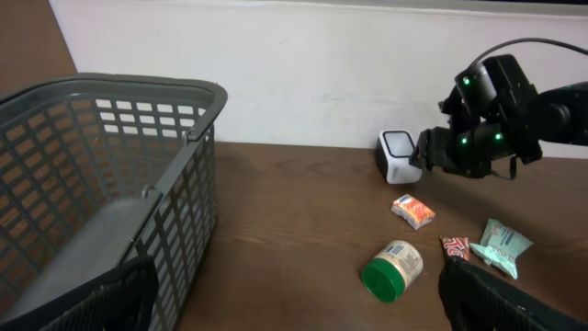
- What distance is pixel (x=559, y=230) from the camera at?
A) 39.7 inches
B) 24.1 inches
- B
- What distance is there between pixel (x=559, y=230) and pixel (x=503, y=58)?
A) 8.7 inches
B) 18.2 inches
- B
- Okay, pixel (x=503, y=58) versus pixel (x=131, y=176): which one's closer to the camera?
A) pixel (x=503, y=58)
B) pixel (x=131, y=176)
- A
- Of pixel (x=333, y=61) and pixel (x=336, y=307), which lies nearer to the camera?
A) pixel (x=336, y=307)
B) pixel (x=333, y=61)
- A
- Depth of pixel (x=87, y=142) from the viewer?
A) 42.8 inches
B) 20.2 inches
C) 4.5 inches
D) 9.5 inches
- B
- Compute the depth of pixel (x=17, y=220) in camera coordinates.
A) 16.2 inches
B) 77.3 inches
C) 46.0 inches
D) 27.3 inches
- A
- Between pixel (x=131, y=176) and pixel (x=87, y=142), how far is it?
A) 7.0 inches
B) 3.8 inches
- B
